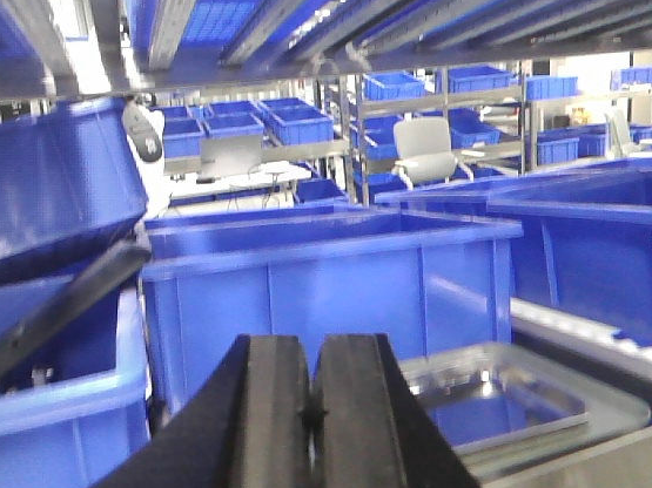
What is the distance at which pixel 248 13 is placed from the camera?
2.733 ft

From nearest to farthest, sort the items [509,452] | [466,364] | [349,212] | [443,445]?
[443,445]
[509,452]
[466,364]
[349,212]

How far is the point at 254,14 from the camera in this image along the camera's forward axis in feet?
2.729

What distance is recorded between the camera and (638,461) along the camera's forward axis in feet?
1.690

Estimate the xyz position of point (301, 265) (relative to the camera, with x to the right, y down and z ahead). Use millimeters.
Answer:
(-28, 25, 663)

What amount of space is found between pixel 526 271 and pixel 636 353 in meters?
0.236

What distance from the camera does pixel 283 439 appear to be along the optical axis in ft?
0.305

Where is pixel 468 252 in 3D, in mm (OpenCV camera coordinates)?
(178, 10, 739)

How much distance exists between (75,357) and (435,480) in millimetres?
795

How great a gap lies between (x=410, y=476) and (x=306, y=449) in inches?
0.75

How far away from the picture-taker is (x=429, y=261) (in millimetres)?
724

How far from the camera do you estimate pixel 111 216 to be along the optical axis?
0.762 meters

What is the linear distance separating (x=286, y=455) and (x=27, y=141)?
77.5 cm

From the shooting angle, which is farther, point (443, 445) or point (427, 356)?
point (427, 356)

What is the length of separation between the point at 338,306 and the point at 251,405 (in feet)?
1.941

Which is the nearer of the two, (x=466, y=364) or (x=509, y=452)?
(x=509, y=452)

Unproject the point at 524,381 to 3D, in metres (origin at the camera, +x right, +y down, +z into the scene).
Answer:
(0.223, 0.154, 0.681)

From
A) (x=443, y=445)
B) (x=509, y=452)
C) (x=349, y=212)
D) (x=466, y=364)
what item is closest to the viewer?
(x=443, y=445)

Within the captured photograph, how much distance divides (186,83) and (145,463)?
81.3 centimetres

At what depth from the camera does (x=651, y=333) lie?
716 mm

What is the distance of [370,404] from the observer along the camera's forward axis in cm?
9.8

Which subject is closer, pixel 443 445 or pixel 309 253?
pixel 443 445

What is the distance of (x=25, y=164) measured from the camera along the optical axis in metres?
0.740
